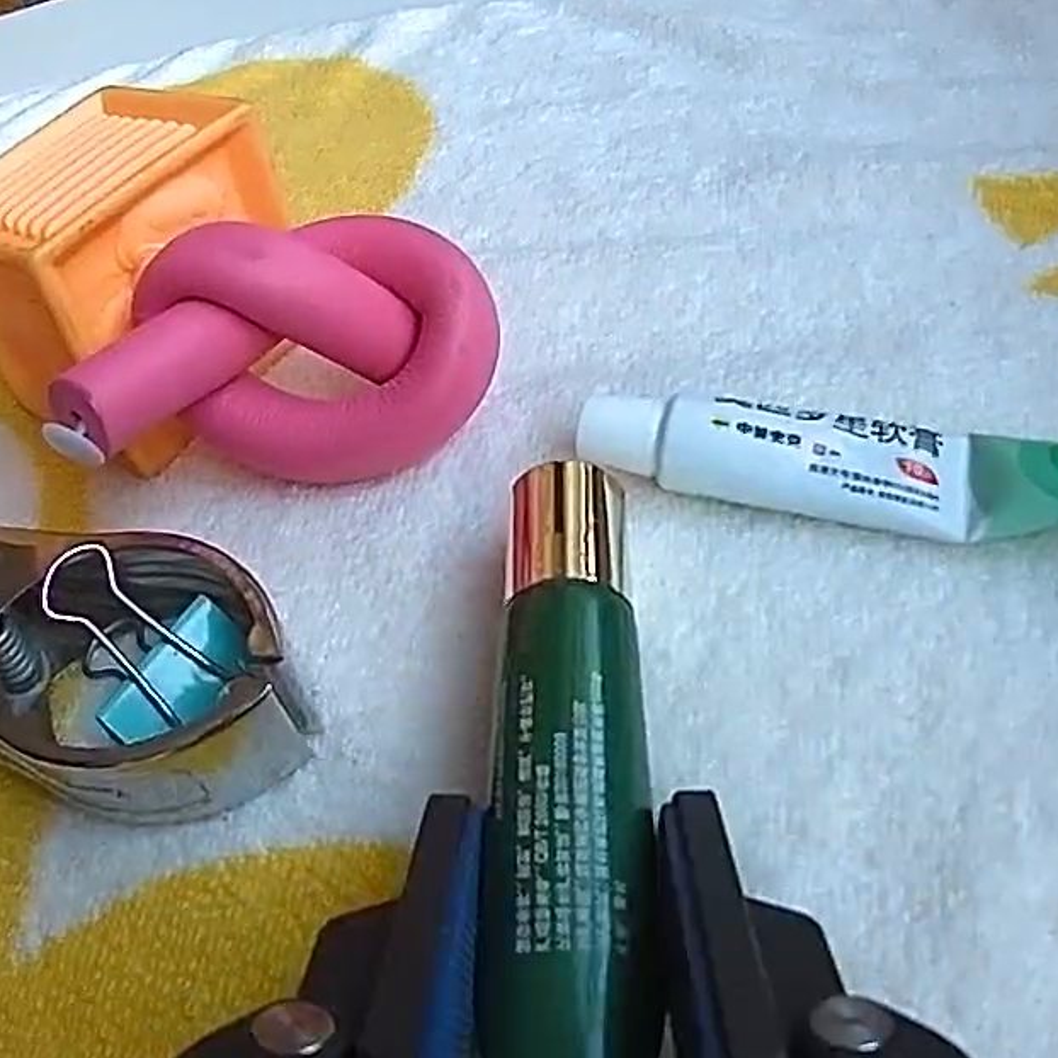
Q1. A point one quarter of the way from the orange block at (41, 247) toward the gold cap at (562, 509) lies on which side of the orange block at (41, 247), right or left?
A1. Right

Q2. Hauling the orange block at (41, 247) over to the gold cap at (562, 509), which side of the orange block at (41, 247) is the trailing side, right or left?
A2. Left

